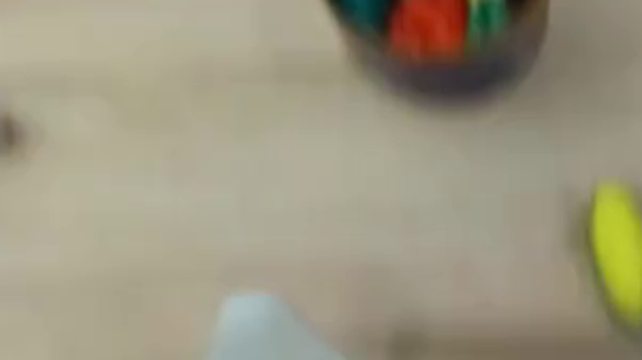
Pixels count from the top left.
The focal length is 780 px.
(1) What is the depth value of the spot at pixel (348, 207)? I need it in m. Leave out the unit.
Solution: 0.496
(2) What is the depth value of the spot at pixel (88, 15)? I need it in m. Leave out the unit.
Solution: 0.584
(3) What is the depth value of the spot at pixel (557, 252)? I need it in m. Leave out the unit.
Solution: 0.460
(4) What is the depth value of the spot at pixel (26, 39)? I need it in m. Leave out the unit.
Solution: 0.586
(5) What is the depth value of the spot at pixel (576, 90)? I need it in m. Leave out the unit.
Solution: 0.492
